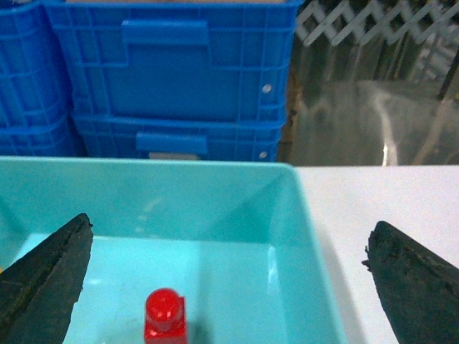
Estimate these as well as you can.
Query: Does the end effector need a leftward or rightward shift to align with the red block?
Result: left
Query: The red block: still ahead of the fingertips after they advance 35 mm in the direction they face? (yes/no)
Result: yes
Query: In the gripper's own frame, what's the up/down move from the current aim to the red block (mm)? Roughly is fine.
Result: down 148
